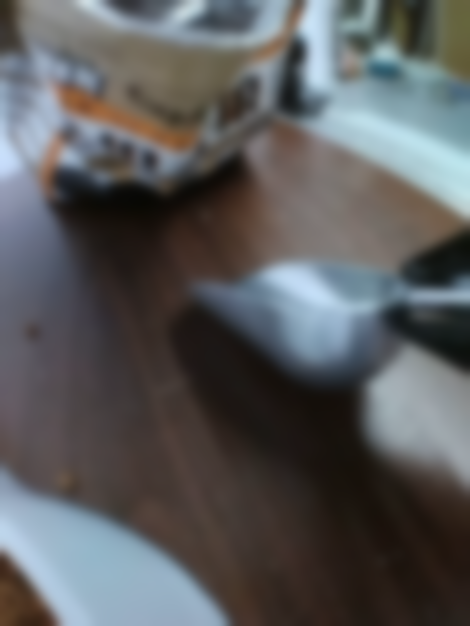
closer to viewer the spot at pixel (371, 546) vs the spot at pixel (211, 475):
The spot at pixel (371, 546).
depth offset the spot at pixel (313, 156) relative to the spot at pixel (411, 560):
0.239 meters.
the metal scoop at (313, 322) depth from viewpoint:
0.093 meters.
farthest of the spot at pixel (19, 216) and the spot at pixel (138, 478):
The spot at pixel (19, 216).
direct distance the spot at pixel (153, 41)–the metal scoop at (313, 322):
0.099 meters.
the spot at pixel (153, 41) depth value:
0.075 meters.
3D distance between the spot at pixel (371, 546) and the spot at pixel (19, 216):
0.451 meters.
